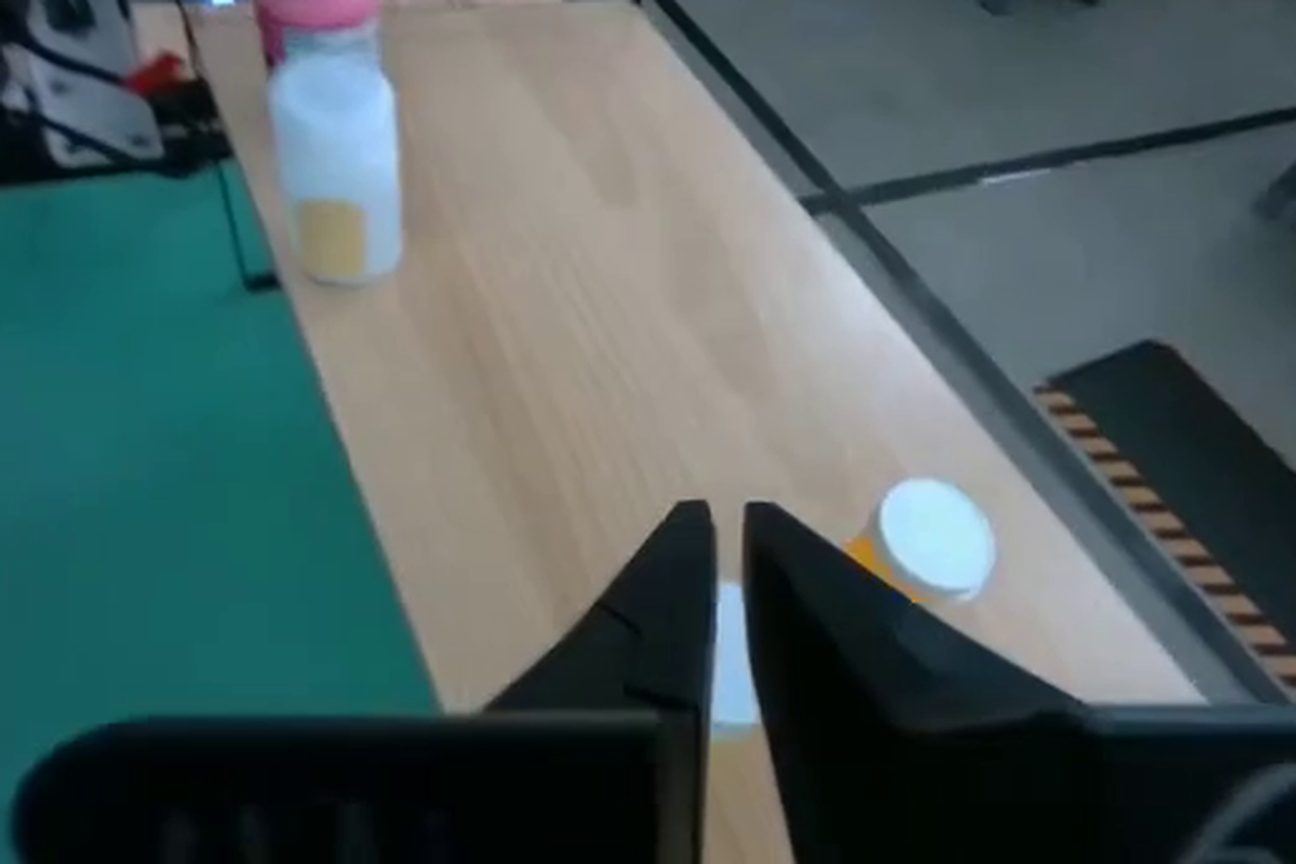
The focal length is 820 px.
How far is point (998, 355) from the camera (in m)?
1.836
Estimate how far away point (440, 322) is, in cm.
25.8
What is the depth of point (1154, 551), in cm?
158.7
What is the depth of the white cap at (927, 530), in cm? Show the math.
Real size: about 2.8 cm
Opposite edges: (879, 504), (994, 567)
Apparent size = sqrt((994 - 879)^2 + (567 - 504)^2) = 131 px
Depth = focal length * real size / apparent size = 820 * 2.8 / 131 = 17.5 cm
